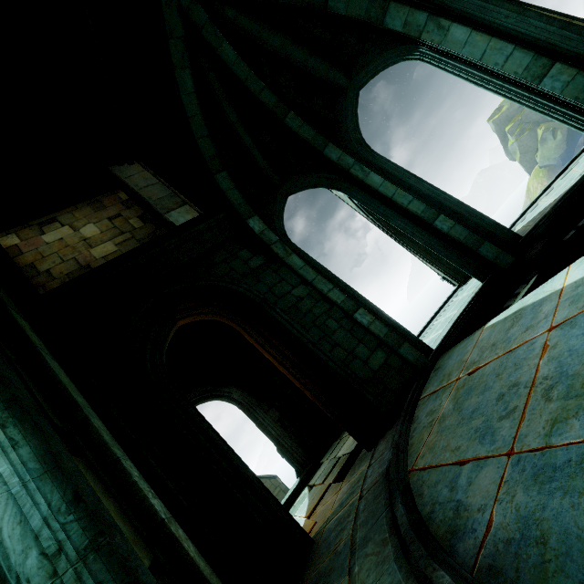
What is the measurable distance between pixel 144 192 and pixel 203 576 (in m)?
7.23

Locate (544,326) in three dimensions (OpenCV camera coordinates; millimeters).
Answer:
(2864, 388, 3314)

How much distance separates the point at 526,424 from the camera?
7.89ft

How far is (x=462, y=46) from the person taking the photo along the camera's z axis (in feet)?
20.0

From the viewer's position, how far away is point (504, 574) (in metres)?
1.67

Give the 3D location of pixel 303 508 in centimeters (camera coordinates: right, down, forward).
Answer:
(26, 501, 675)

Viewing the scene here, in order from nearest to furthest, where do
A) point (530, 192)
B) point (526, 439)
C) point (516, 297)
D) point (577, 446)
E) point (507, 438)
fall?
point (577, 446), point (526, 439), point (507, 438), point (516, 297), point (530, 192)

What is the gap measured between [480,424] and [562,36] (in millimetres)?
7096

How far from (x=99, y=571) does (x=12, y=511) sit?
635mm

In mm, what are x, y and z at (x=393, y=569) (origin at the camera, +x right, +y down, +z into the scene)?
(845, 2308, 2426)

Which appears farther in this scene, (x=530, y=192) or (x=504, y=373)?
(x=530, y=192)

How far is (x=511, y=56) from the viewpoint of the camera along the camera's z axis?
5.71 metres

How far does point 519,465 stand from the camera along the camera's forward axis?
215 cm

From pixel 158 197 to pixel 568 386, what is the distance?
780cm

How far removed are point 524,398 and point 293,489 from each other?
835 cm

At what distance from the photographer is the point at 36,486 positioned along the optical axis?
6.28 feet

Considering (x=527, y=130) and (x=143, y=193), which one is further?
(x=527, y=130)

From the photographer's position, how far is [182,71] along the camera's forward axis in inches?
238

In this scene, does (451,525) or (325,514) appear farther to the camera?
(325,514)

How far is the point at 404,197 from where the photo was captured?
7547 mm

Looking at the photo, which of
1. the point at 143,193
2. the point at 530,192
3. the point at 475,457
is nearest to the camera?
the point at 475,457

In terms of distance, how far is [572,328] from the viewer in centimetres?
280

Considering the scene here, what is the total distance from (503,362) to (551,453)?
1781mm
